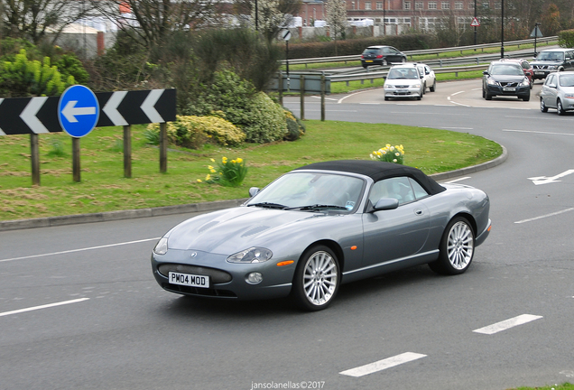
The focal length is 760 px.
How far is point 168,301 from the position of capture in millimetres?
7684

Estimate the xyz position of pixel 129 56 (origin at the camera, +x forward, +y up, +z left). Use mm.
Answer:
(27281, 4951, 5628)

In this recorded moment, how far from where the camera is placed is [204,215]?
26.6 feet

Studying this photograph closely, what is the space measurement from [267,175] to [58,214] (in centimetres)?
555

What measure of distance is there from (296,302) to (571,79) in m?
28.1

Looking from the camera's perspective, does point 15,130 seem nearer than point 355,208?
No

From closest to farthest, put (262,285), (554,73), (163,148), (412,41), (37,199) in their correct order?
(262,285) → (37,199) → (163,148) → (554,73) → (412,41)

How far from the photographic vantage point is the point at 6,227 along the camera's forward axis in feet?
40.7

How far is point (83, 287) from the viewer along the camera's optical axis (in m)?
8.27

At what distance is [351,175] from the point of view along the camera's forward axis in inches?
320

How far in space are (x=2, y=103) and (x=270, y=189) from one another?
818 cm

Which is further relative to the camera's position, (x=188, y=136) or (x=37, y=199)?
(x=188, y=136)

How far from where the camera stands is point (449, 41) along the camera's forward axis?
79.5 metres

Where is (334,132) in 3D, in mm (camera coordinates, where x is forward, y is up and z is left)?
(26078, 2143, -1619)

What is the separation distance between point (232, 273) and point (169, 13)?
22624 millimetres

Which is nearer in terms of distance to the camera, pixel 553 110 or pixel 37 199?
pixel 37 199

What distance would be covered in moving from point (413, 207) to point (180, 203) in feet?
22.1

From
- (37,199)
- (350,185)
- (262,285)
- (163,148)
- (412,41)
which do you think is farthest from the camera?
(412,41)

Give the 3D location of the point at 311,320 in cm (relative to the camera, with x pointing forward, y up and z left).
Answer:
(690, -114, -22)

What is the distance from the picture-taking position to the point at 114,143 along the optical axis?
20.5 m

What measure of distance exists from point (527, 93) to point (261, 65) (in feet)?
66.2

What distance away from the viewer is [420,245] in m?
8.27

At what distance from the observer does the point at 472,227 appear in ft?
29.7
